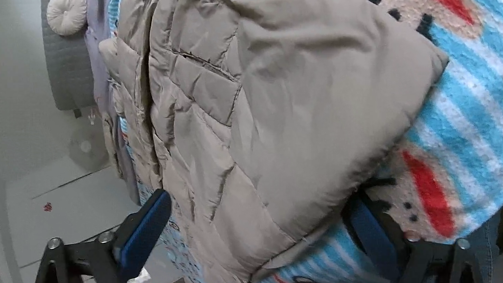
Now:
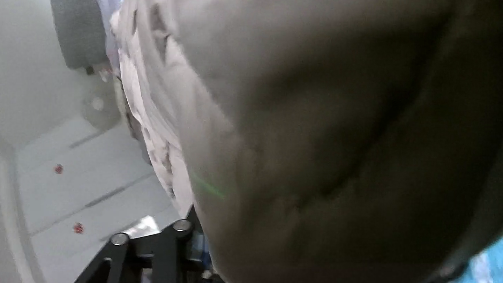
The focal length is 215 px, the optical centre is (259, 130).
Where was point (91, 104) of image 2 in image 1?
[79, 146]
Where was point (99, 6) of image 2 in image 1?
[88, 52]
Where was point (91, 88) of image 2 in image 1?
[79, 130]
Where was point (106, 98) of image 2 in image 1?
[94, 141]
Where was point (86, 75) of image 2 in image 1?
[74, 118]
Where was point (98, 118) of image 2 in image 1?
[86, 160]
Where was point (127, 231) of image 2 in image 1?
hidden
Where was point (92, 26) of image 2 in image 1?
[81, 69]
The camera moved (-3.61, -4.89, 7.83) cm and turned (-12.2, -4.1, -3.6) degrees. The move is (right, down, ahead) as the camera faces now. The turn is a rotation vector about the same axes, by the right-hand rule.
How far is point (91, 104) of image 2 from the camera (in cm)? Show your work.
In image 1: (79, 146)
Lens distortion: too large to triangulate
Depth by eye ≈ 177.0 cm
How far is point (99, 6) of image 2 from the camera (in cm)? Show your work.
In image 1: (88, 52)
Lens distortion: too large to triangulate
Depth by eye ≈ 103.1 cm
